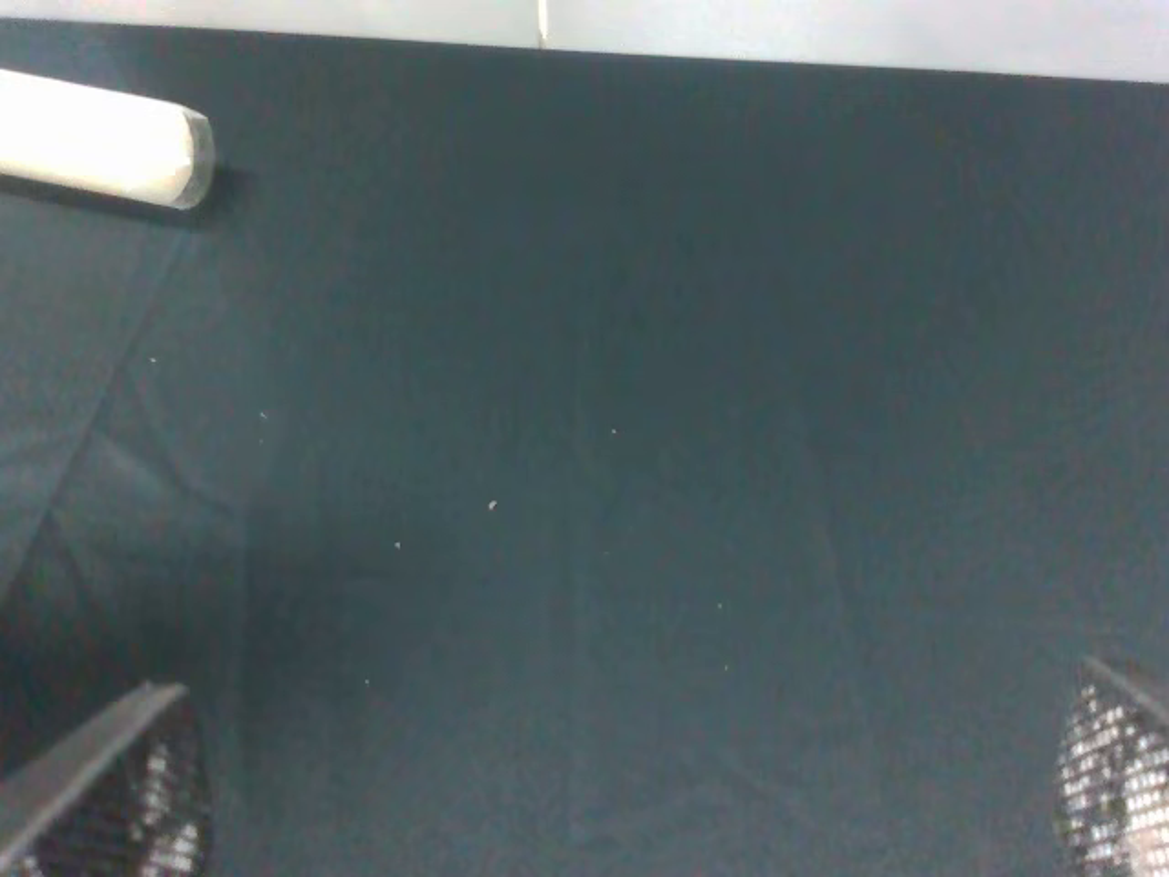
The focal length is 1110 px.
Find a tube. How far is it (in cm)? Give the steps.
Location: (101, 156)
Edges: (93, 192), (113, 92)
Apparent size = √((113 - 93)² + (192 - 92)²) = 102 px
Actual size ≈ 4.9 cm
Depth = focal length · actual size / apparent size = 1110 · 4.9 / 102 = 53.3 cm
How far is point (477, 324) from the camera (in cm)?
50.7
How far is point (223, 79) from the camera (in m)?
0.624
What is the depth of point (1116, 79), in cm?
63.0
